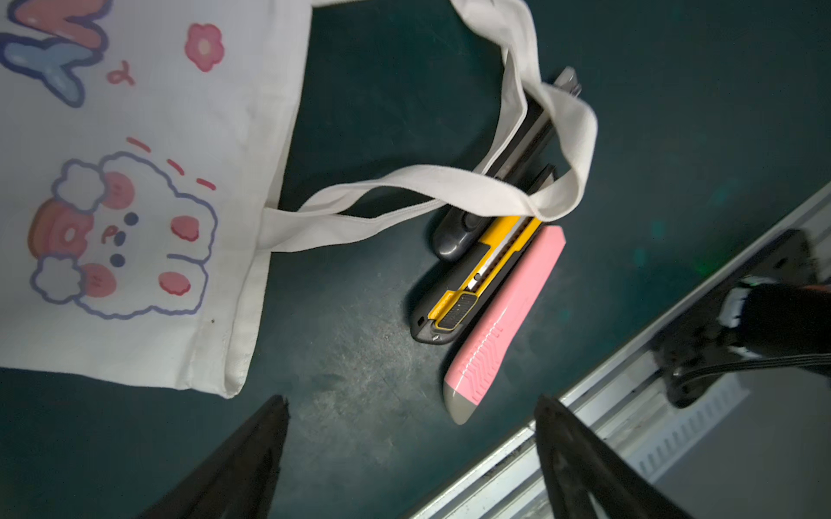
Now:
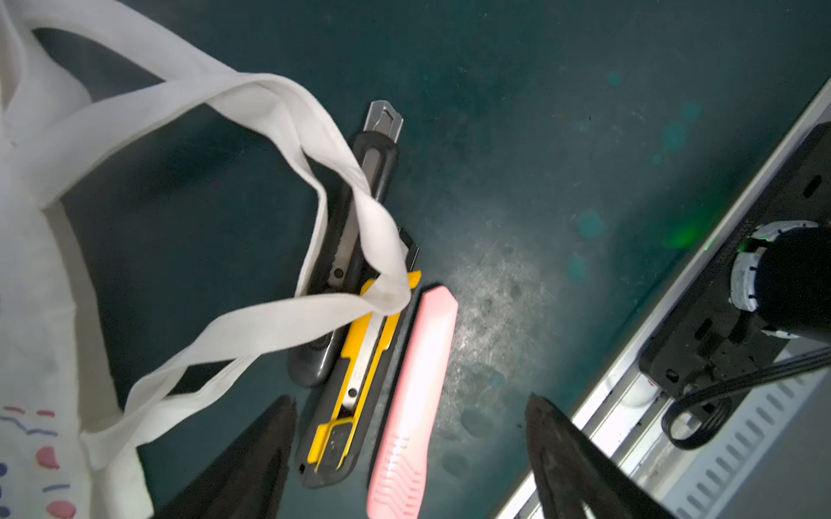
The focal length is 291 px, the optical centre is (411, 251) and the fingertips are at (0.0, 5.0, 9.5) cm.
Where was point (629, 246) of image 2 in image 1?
[672, 257]
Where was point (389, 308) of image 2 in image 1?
[547, 214]
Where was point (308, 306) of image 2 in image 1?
[490, 186]
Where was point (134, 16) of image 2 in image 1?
out of view
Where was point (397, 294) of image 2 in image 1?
[560, 204]
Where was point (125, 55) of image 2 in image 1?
out of view
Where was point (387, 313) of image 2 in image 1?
[540, 218]
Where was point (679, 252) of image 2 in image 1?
[696, 274]
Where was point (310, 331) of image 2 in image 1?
[484, 207]
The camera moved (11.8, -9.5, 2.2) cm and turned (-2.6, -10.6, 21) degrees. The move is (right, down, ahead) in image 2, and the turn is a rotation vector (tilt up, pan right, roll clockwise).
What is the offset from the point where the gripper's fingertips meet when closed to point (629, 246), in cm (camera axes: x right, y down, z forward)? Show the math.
Same point in image 1: (672, 257)
Lens distortion: small
With the camera's turn undone = (672, 257) rotated by (2.6, 10.6, -21) degrees = (769, 117)
Shift in x = 769 - 629 = 140 px
Pixels from centre = 769 - 411 = 358 px
Depth = (focal length · move right - pixels from centre · move ahead) / shift = (291 · 11.8 - 358 · 2.2) / 140 = (3433.8 - 787.6) / 140 = 2646.2 / 140 = 18.9 cm
Right of the camera = (x - centre x) · depth / focal length = (629 - 411) · 18.9 / 291 = 14.2 cm
Down from the camera = (y - centre y) · depth / focal length = (246 - 251) · 18.9 / 291 = -0.3 cm
From the fingertips = (right, down, depth) - fingertips = (14.2, -0.3, 18.9) - (0.0, 5.0, 9.5) = (14.2, -5.3, 9.4) cm
Would the fingertips close on that exact spot? no
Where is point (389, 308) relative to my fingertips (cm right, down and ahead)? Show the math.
Same point in image 1: (547, 214)
Lens distortion: small
With the camera's turn undone = (547, 214) rotated by (2.6, 10.6, -21) degrees = (592, 133)
Shift in x = 592 - 389 = 203 px
Pixels from centre = 592 - 411 = 181 px
Depth = (focal length · move right - pixels from centre · move ahead) / shift = (291 · 11.8 - 181 · 2.2) / 203 = (3433.8 - 398.2) / 203 = 3035.6 / 203 = 15.0 cm
Right of the camera ≈ -1.1 cm
Down from the camera ≈ 2.7 cm
From the fingertips = (right, down, depth) - fingertips = (-1.1, 2.7, 15.0) - (0.0, 5.0, 9.5) = (-1.1, -2.3, 5.5) cm
Would the fingertips close on that exact spot? no
